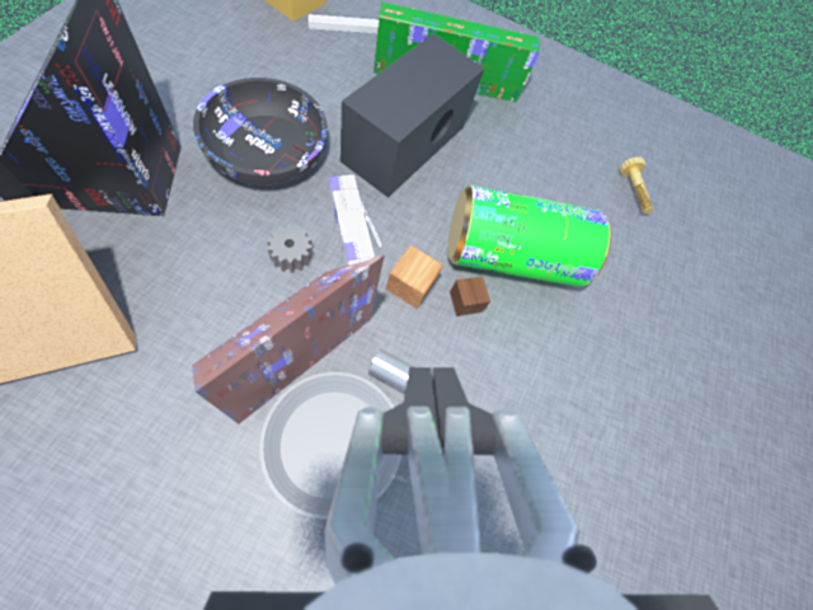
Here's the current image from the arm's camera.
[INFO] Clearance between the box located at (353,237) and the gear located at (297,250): 2.3 cm
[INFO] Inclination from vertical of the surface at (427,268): 90°
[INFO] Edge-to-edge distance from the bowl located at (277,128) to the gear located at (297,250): 4.2 cm
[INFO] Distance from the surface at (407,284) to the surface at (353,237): 5.6 cm
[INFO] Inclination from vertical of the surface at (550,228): 73°
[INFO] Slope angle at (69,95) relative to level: 90°
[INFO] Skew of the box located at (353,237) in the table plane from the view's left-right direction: 76°
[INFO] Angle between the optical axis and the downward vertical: 25°
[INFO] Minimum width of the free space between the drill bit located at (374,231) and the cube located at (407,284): 2.4 cm
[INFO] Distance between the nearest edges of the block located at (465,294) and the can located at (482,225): 0.7 cm
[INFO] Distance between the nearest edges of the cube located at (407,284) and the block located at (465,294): 1.5 cm
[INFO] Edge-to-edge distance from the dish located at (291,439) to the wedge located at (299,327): 0.6 cm
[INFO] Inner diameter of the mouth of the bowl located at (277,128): 10.3 cm
